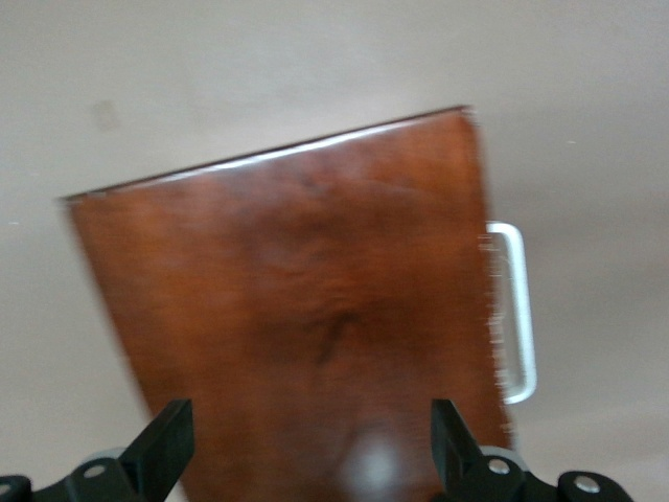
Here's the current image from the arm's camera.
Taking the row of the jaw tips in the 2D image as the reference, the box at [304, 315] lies above it.
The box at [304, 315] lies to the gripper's left.
